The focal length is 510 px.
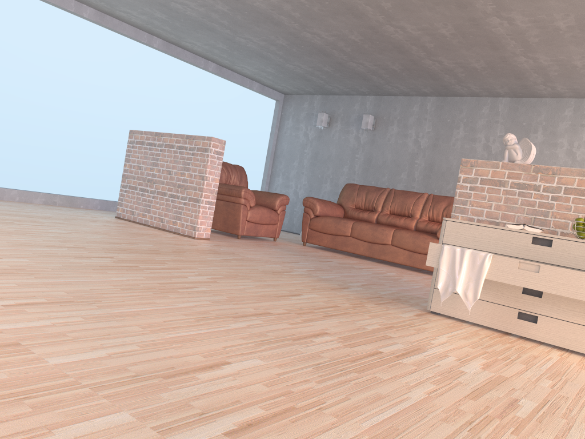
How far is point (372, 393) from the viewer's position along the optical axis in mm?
1574

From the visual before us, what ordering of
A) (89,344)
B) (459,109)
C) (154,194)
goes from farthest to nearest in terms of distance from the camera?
(459,109) > (154,194) > (89,344)

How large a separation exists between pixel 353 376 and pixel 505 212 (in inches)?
85.5

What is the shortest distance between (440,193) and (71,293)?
6.18 m

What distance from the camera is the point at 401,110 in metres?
7.92

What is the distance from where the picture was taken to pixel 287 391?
57.7 inches

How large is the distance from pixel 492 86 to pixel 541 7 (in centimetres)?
246

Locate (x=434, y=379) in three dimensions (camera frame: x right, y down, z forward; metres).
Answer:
(0.51, 0.58, 1.83)

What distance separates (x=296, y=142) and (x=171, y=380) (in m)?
7.92

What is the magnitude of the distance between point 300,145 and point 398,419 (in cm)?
785

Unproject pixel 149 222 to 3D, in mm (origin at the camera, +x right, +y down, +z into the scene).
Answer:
(-1583, 29, 5626)

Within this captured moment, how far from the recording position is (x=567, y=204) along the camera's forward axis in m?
3.19

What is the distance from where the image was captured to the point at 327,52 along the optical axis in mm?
6360

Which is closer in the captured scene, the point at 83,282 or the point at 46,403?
the point at 46,403

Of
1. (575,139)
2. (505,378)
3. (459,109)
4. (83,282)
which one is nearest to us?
(505,378)

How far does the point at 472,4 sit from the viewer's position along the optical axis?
4.33 metres

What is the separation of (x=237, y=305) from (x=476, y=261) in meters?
1.35

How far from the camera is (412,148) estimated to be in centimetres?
776

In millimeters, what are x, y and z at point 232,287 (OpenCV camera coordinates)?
(-346, 392, 2908)

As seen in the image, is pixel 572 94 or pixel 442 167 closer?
pixel 572 94

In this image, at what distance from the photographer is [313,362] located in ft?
5.87

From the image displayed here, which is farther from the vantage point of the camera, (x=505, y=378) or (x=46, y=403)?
(x=505, y=378)

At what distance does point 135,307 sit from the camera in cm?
210
